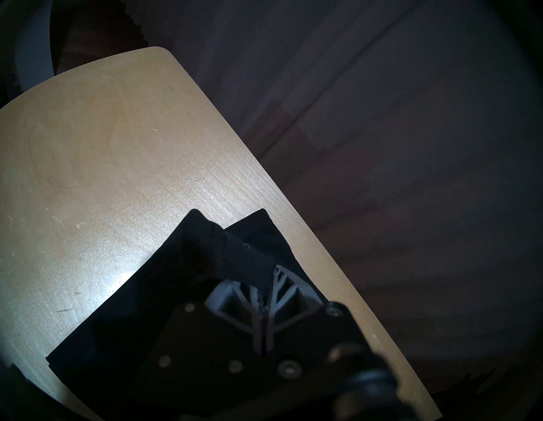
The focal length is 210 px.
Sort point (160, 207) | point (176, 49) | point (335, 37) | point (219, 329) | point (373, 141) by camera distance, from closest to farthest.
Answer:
point (219, 329) → point (160, 207) → point (335, 37) → point (373, 141) → point (176, 49)

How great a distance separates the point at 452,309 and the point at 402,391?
771mm

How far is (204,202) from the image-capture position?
21.2cm

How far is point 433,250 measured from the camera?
70.1 cm

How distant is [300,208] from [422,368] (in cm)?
134.8

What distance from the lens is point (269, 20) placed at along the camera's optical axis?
0.612 metres

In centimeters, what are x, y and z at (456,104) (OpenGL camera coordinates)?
(50.8, 28.3, -44.6)

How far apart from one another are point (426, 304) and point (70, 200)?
1.209 m

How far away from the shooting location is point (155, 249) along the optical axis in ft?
0.575

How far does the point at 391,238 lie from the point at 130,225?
891 mm

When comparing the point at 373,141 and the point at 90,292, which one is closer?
the point at 90,292

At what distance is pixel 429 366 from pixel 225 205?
1654mm

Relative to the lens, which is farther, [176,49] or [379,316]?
[379,316]

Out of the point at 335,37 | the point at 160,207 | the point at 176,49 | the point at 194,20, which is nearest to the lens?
the point at 160,207

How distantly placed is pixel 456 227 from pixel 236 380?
851mm

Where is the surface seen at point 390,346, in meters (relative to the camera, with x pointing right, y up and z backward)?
(0.189, -0.212, -0.280)

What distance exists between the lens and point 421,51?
429 mm

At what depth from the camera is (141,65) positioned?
0.219 meters

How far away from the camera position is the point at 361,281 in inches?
40.84

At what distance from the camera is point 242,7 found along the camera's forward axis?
2.070 feet

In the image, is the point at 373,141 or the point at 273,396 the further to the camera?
the point at 373,141

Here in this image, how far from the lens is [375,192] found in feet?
2.438

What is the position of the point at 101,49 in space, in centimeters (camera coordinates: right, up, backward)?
(-97.7, 93.8, -92.3)
